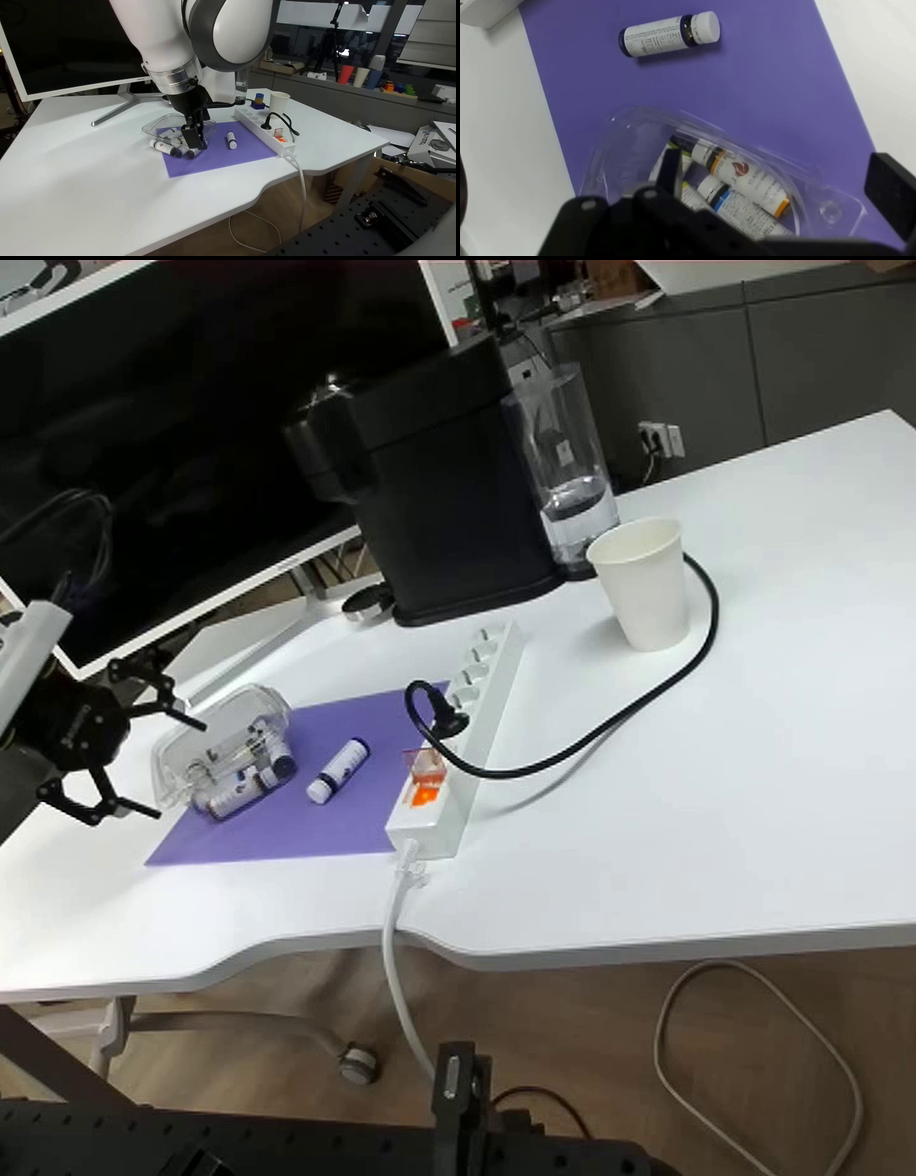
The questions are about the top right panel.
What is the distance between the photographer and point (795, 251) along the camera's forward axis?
0.09 meters

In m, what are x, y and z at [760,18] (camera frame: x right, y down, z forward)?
(0.052, -0.079, 0.244)

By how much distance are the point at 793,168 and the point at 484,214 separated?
0.35m

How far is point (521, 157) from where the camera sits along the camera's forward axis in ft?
1.22

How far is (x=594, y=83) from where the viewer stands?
12.59 inches

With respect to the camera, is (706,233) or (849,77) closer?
(706,233)

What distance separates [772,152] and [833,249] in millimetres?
156

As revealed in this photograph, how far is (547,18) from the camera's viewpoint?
342 millimetres

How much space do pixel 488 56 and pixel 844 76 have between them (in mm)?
364

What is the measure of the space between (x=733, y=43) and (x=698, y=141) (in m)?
0.08

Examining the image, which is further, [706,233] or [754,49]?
[754,49]

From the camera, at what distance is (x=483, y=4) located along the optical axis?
0.34 m

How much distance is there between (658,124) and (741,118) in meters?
0.07

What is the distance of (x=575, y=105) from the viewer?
0.33 meters

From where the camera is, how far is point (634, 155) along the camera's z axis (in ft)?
0.98

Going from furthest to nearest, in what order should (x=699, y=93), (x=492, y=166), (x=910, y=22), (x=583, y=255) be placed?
(x=492, y=166)
(x=699, y=93)
(x=910, y=22)
(x=583, y=255)

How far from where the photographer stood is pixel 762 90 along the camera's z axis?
24.6cm

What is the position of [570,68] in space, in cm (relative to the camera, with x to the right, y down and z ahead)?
(-11.0, -5.7, 33.2)

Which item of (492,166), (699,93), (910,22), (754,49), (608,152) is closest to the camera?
(910,22)

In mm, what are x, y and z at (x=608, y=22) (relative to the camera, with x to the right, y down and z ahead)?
(-70, -93, 309)

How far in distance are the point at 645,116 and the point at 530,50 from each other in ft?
0.50

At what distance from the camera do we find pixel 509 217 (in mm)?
387

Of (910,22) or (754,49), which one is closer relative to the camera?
(910,22)
